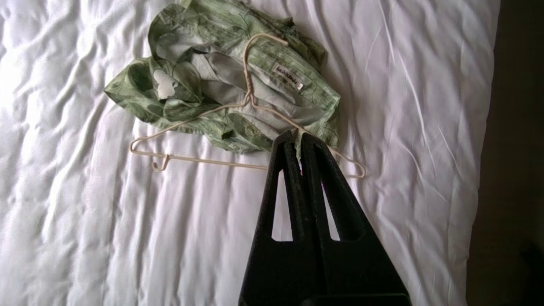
Q: how far away is the shirt near [214, 75] from the camera in this shot
A: Approximately 491 mm.
Q: Guess how far the spot at pixel [220, 32] is from the lens.
A: Approximately 495 mm.
Q: Tell me the distance between the camera and the spot at pixel [241, 58].
A: Approximately 503 mm.
Q: Depth of the spot at pixel [240, 174] from the viewer?
A: Approximately 549 mm.
Q: Tell me if the spot at pixel [179, 260] is nearer to the camera than 1100 mm.
A: Yes.
Q: distance camera the spot at pixel [318, 59]
A: Approximately 544 mm.
Q: Checking: how far is the spot at pixel [226, 290] from my camera right now?
A: Approximately 544 mm.
Q: Estimate the camera's range to the spot at pixel [20, 225].
A: Approximately 546 mm.
